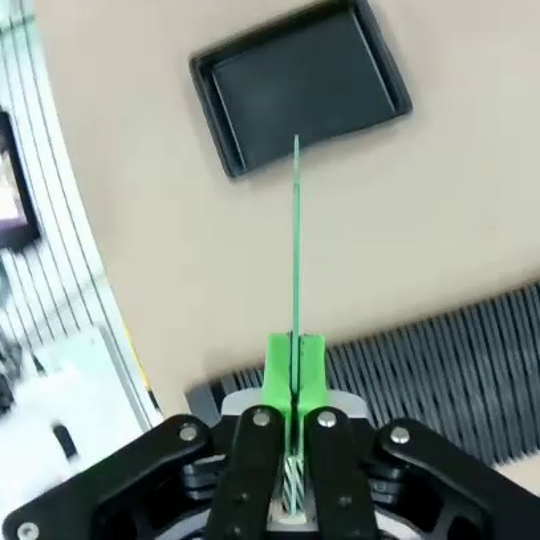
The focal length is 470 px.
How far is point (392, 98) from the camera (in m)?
0.45
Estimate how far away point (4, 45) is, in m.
0.70
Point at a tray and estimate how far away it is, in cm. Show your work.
Pixel: (312, 74)
Edge pixels: (206, 117), (386, 48)
Span in the image = √((386 - 206)² + (117 - 48)²) = 193 px
Actual span ≈ 19.1 cm
Depth = focal length · actual span / span in the image = 470 · 19.1 / 193 = 46.5 cm
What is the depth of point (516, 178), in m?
0.44
